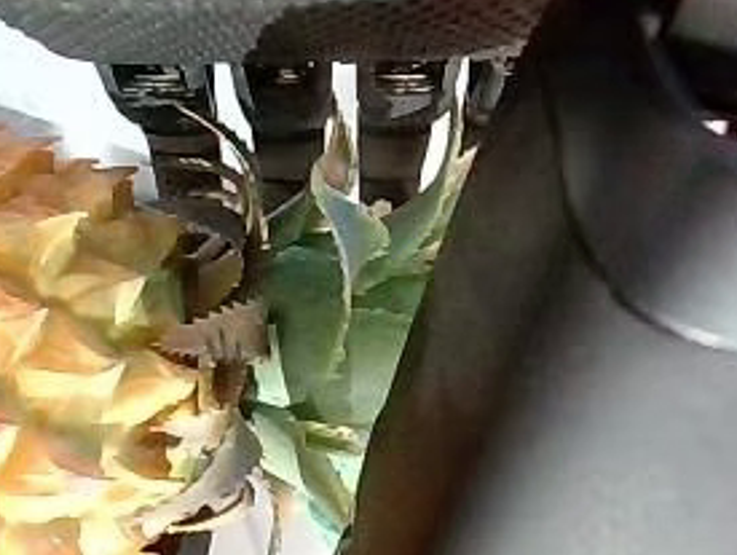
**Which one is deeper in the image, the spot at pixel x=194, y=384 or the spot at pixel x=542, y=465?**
the spot at pixel x=194, y=384

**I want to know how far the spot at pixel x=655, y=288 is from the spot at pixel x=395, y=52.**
around 5.2 centimeters

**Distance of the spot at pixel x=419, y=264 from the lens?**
around 12.9 centimeters

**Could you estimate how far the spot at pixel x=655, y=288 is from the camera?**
around 5.2 centimeters

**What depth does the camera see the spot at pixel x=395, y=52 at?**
around 9.3 centimeters

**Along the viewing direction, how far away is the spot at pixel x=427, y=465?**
around 7.0 centimeters

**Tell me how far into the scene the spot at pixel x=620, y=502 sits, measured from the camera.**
around 6.1 centimeters

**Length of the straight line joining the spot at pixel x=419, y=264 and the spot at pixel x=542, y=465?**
around 7.1 centimeters

